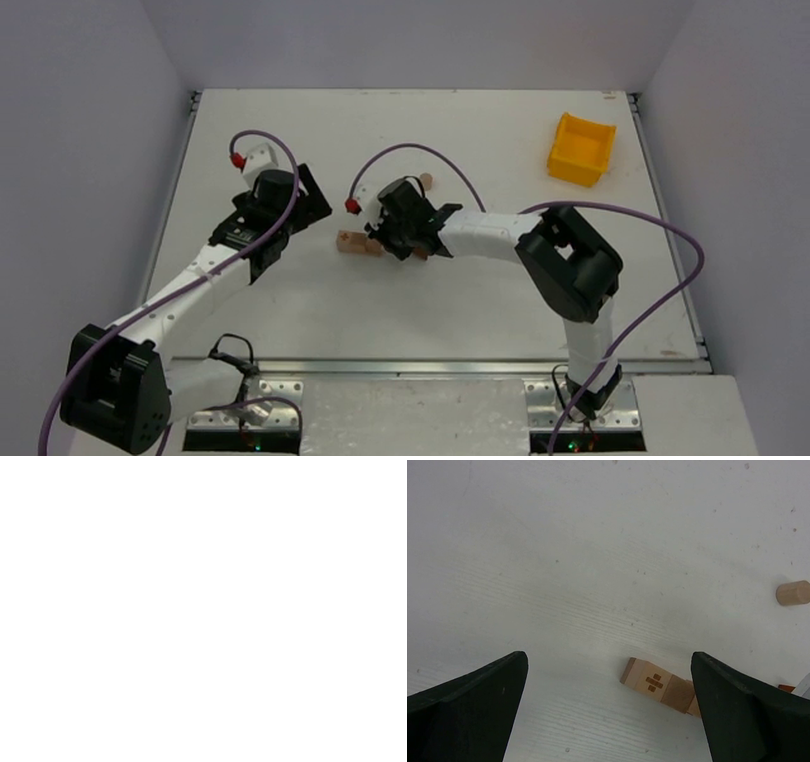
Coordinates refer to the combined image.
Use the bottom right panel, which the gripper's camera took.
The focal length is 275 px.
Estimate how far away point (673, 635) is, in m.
0.313
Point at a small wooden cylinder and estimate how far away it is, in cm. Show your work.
Pixel: (794, 593)
Edge pixels: (793, 582), (795, 605)
Span in the image = √((795 - 793)² + (605 - 582)²) = 23 px
Physical span ≈ 2.9 cm
Depth = focal length × physical span / span in the image = 275 × 2.9 / 23 = 34.7 cm
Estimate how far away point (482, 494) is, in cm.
25.7
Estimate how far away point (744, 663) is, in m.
0.344
